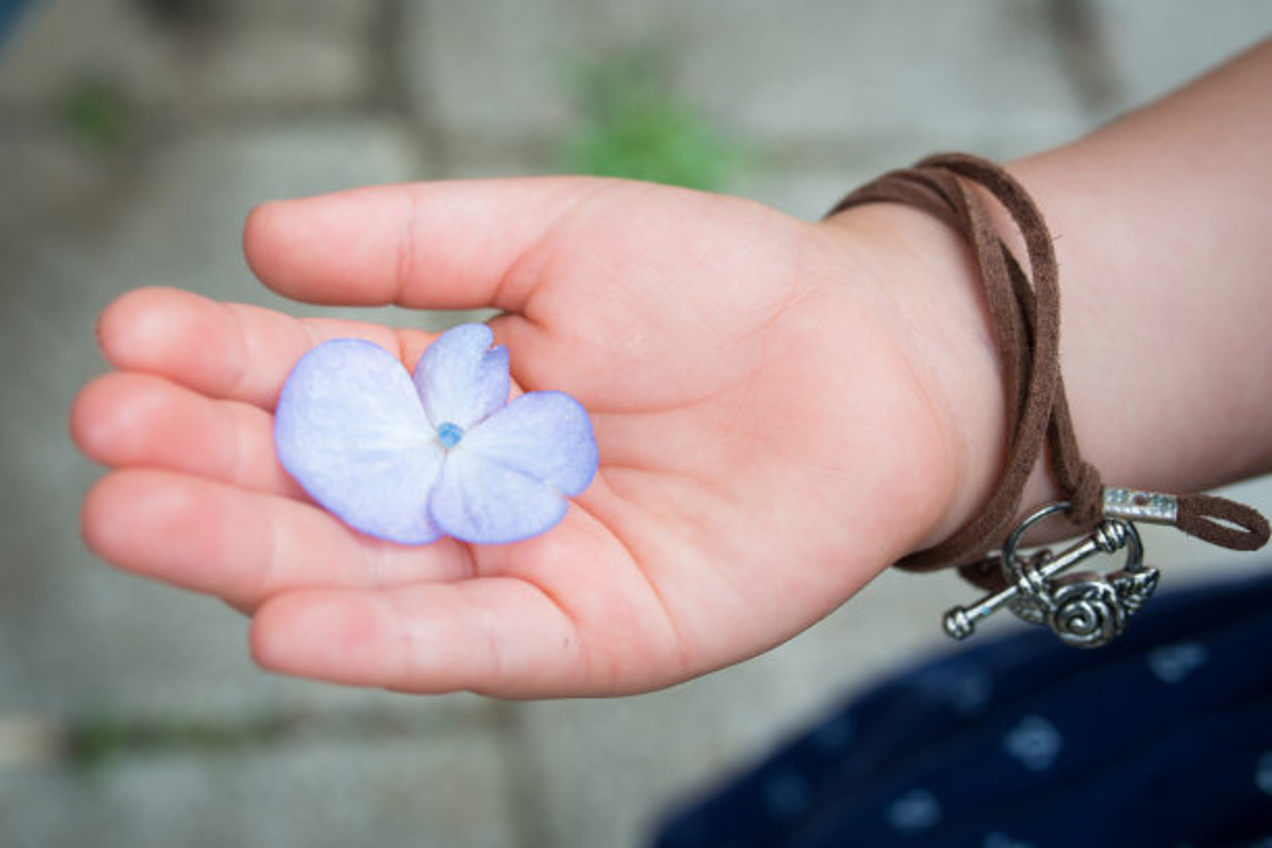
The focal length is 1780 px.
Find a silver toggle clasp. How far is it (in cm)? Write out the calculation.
Pixel: (1067, 593)
Endpoints: (946, 614), (1156, 570)
Apparent size = √((1156 − 946)² + (614 − 570)²) = 215 px
Actual size ≈ 2.9 cm
Depth = focal length × actual size ÷ apparent size = 1780 × 2.9 ÷ 215 = 24.0 cm
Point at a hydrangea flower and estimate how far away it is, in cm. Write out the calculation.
Pixel: (433, 441)
Endpoints: (275, 412), (595, 470)
Apparent size = √((595 − 275)² + (470 − 412)²) = 325 px
Actual size ≈ 4.3 cm
Depth = focal length × actual size ÷ apparent size = 1780 × 4.3 ÷ 325 = 23.6 cm
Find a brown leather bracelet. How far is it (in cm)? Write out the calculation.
Pixel: (1031, 379)
Endpoints: (936, 159), (1098, 524)
Apparent size = √((1098 − 936)² + (524 − 159)²) = 399 px
Actual size ≈ 5.4 cm
Depth = focal length × actual size ÷ apparent size = 1780 × 5.4 ÷ 399 = 24.1 cm
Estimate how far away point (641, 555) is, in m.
0.23
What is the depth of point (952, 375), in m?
0.25
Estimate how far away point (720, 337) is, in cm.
24.3
